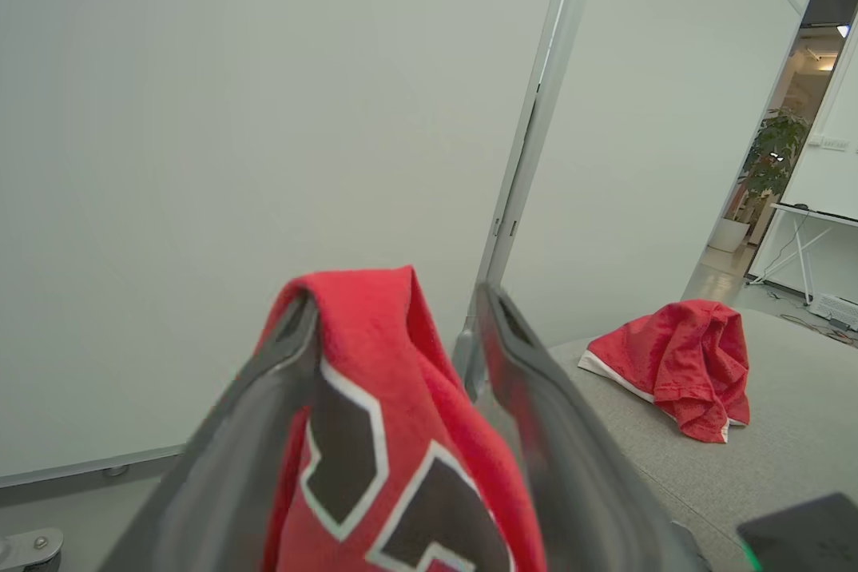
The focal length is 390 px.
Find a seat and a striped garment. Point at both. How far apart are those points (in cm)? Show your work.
Seat: pixel (798, 443), depth: about 45.8 cm
Striped garment: pixel (678, 364), depth: about 46.9 cm
Offset across the image: about 18.7 cm
Depth offset = 46.9 - 45.8 = 1.1 cm
Distance = sqrt(offset across the image^2 + depth offset^2) = sqrt(18.7^2 + 1.1^2) = 18.7 cm
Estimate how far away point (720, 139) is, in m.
1.125
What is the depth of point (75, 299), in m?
0.488
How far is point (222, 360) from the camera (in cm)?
62.2
